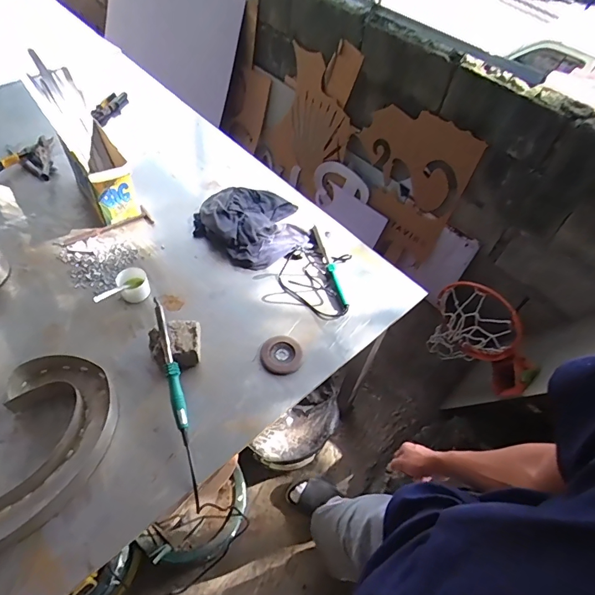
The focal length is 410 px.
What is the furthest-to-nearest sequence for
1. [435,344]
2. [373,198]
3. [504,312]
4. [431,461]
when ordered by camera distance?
[373,198]
[435,344]
[504,312]
[431,461]

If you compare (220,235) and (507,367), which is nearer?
(220,235)

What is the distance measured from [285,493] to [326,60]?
69.85 inches

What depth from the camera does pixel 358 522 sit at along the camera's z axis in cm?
72.3

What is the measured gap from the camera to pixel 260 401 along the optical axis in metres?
0.842

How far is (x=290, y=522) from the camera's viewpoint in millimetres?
1393

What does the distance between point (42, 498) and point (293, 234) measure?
79.6cm

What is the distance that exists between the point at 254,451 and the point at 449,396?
3.181 ft

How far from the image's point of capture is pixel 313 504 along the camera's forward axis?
1380 millimetres

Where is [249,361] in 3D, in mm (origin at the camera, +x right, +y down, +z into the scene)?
(-104, 138, 888)

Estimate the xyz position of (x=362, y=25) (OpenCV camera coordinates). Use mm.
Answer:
(247, -1032, 1554)

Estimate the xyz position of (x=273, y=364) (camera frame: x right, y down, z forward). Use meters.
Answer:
(-0.052, 0.145, 0.889)

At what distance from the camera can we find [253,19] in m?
1.984

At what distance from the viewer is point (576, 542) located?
27.7 cm

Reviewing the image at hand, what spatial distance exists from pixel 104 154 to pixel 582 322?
167.6 cm

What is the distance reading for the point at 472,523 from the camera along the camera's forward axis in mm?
397

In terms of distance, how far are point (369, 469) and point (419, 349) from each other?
558mm

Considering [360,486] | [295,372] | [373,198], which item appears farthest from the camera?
[373,198]

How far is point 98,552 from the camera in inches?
26.89

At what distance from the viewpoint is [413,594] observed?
44.1cm

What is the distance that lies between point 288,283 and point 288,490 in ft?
2.626

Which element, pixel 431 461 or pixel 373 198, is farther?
pixel 373 198

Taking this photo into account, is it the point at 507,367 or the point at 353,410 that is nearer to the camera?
the point at 507,367
